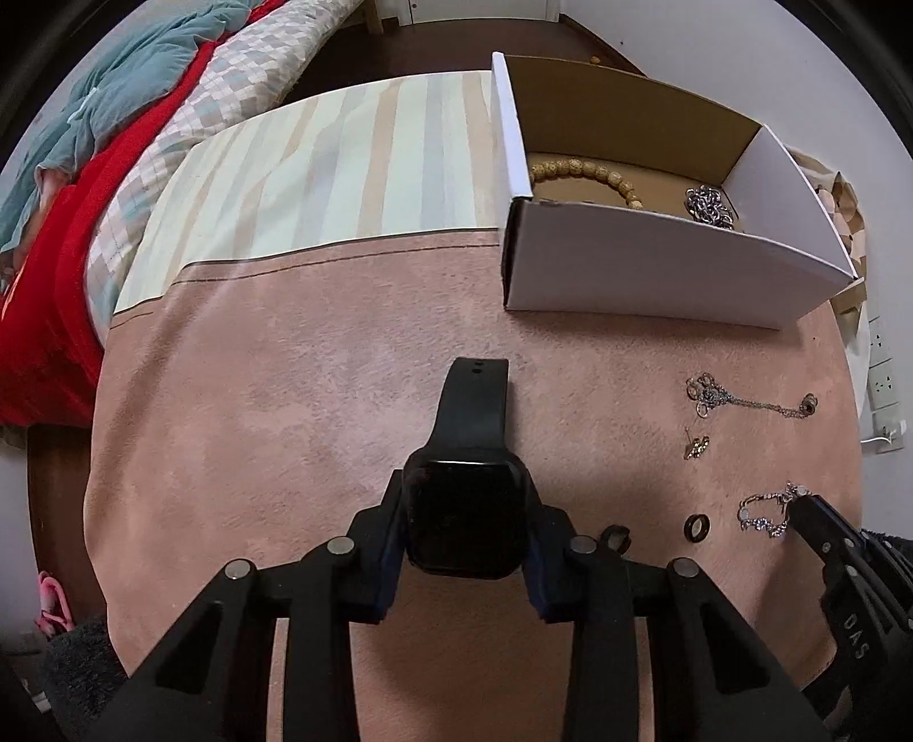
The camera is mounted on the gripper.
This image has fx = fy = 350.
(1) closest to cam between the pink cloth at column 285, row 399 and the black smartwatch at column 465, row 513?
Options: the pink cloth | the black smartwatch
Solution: the black smartwatch
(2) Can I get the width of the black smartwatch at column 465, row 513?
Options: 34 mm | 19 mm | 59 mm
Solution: 34 mm
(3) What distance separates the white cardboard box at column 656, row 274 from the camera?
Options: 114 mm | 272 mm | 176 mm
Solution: 114 mm
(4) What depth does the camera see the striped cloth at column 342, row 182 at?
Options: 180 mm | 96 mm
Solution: 180 mm
